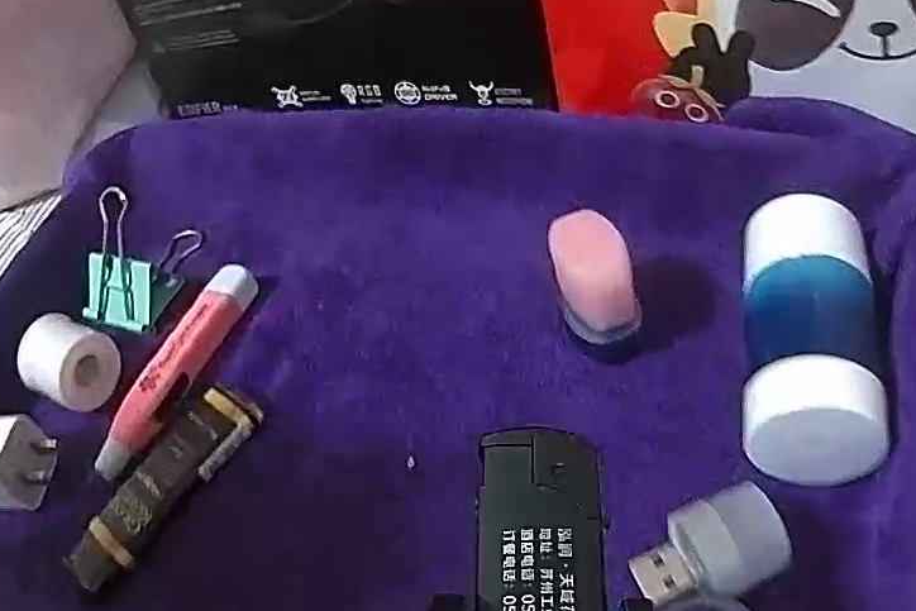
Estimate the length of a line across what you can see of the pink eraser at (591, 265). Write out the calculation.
True size ≈ 3.6 cm
Opposite edges: (577, 212), (612, 339)
Size in the image = √((612 − 577)² + (339 − 212)²) = 132 px
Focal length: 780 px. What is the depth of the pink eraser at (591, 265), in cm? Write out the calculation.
Distance = focal length × true size ÷ size in the image = 780 × 3.6 ÷ 132 = 21.3 cm
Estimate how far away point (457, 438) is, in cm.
21.8
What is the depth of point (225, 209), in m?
0.292
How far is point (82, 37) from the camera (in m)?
0.298
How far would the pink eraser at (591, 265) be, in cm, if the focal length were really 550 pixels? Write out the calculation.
Distance = focal length × true size ÷ size in the image = 550 × 3.6 ÷ 132 = 15.0 cm
